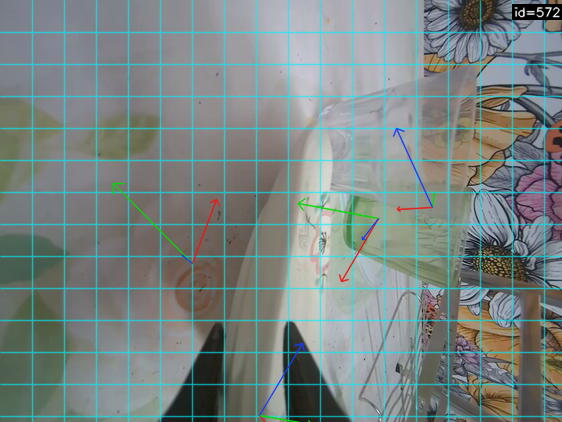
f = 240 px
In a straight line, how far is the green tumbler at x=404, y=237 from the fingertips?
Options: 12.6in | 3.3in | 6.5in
6.5in

